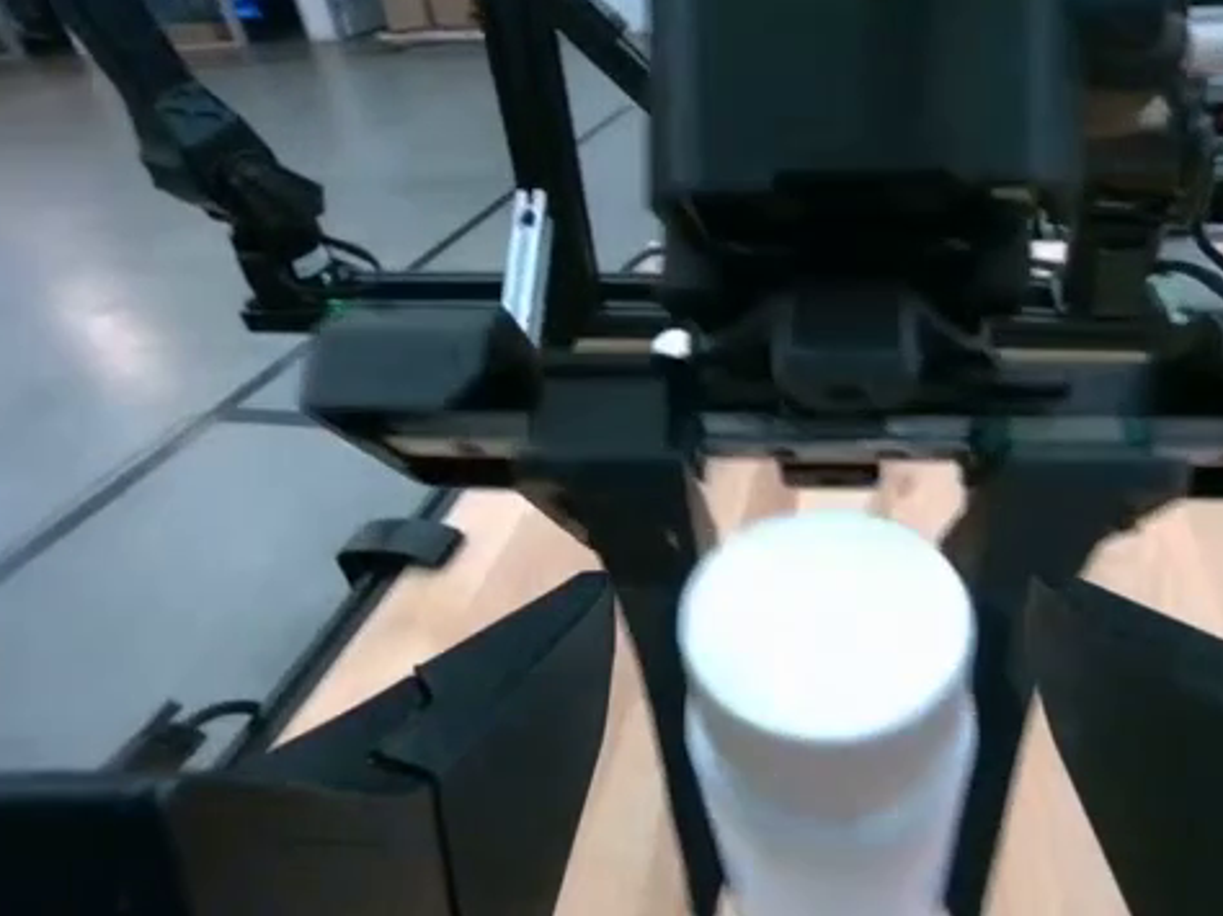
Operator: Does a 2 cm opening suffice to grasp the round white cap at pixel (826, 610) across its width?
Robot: no
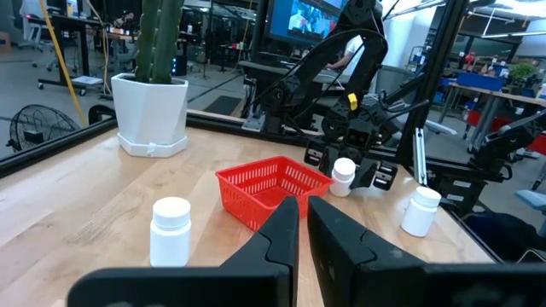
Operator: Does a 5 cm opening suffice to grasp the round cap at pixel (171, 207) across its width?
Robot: yes
